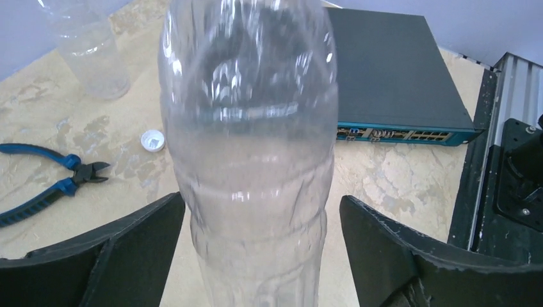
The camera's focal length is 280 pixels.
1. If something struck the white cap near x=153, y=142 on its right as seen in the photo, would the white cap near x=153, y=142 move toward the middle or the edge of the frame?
the edge
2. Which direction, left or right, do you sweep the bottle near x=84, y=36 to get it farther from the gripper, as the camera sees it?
left
